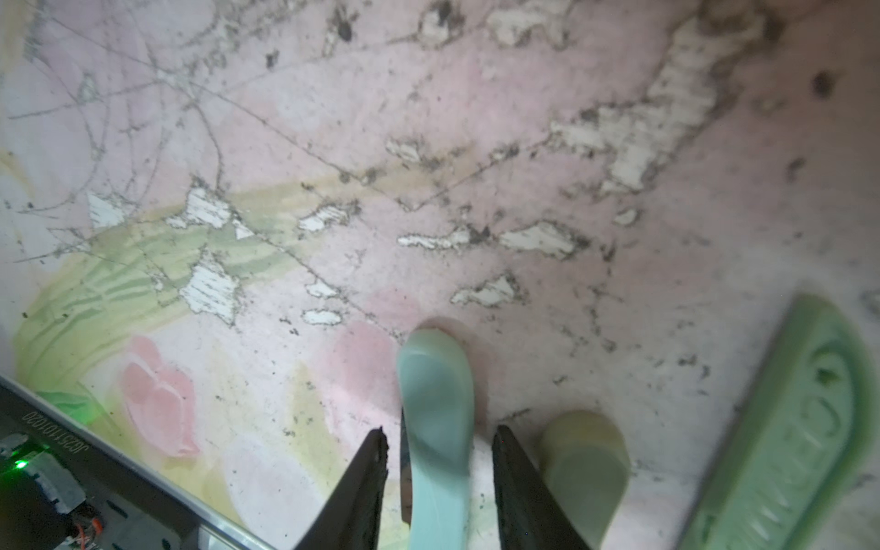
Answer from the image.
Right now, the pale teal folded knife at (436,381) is 23 millimetres from the gripper tips.
